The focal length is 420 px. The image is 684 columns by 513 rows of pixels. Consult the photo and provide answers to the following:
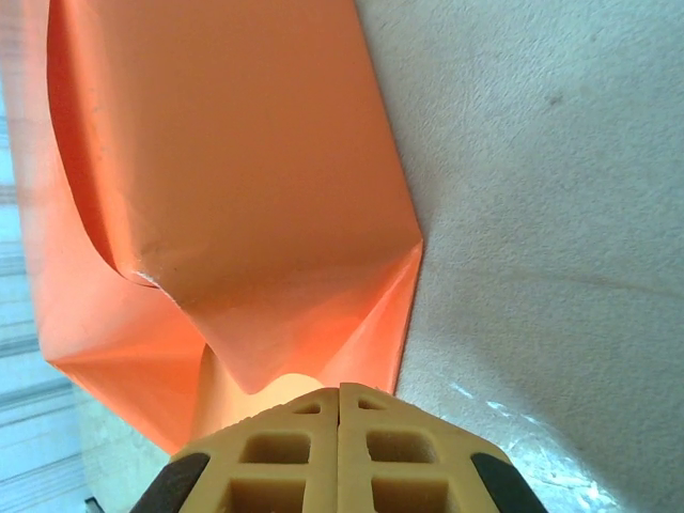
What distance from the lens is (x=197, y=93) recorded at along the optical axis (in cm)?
8.2

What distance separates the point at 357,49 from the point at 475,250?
5.9 centimetres

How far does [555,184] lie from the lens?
0.271 ft

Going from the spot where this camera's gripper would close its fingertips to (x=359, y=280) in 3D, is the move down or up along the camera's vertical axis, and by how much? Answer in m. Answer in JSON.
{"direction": "up", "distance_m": 0.028}

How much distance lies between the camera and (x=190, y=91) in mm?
81

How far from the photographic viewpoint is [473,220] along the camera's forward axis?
9.7 centimetres

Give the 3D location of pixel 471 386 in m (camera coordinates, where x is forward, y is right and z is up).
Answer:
(0.101, 0.032, -0.032)

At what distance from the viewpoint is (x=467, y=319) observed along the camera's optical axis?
0.100m

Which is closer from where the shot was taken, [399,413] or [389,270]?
[399,413]

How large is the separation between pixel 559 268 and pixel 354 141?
0.170 feet

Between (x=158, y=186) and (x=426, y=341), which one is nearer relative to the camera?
(x=158, y=186)

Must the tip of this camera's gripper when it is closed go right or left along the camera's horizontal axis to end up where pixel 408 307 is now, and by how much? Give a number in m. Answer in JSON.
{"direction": "right", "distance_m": 0.018}

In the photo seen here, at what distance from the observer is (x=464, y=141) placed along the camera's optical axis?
9.7 cm

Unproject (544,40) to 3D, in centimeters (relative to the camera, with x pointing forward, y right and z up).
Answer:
(8.1, 4.0, 4.2)

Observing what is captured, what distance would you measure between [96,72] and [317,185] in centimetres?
4.6

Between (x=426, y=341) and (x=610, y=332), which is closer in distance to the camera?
(x=610, y=332)

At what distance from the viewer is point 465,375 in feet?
0.336

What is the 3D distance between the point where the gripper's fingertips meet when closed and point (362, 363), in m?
0.032

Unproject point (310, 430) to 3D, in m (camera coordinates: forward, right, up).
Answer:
(0.072, -0.005, -0.030)

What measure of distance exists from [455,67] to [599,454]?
0.086m

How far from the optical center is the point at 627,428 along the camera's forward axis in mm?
77

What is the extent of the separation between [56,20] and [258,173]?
48mm

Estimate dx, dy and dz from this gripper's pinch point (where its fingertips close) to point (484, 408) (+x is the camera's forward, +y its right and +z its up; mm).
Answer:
(5, 34, -3)

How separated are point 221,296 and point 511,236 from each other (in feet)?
0.200

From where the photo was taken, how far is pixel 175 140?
0.256 ft
